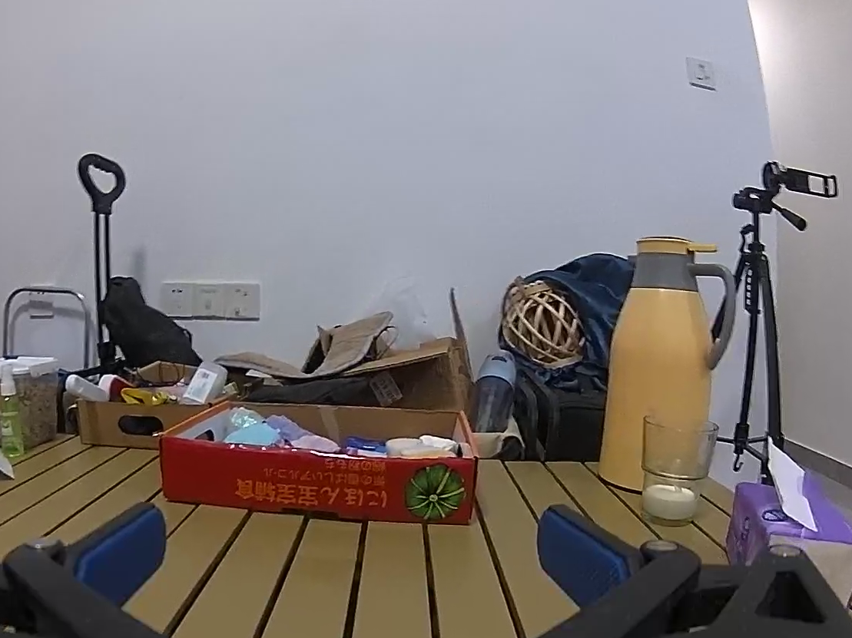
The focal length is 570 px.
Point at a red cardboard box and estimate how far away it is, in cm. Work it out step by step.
Pixel: (276, 480)
Opposite edges: (161, 455), (475, 468)
Span in the image = sqrt((475 - 161)^2 + (468 - 455)^2) = 314 px
True span: about 32.3 cm
Distance = focal length * true span / span in the image = 570 * 32.3 / 314 = 58.6 cm
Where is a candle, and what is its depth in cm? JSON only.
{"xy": [665, 500], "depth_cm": 52.8}
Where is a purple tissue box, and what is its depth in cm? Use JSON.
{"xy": [759, 525], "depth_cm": 35.7}
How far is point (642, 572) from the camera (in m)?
0.079
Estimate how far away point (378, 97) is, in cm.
128.3
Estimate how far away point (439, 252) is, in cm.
132.0
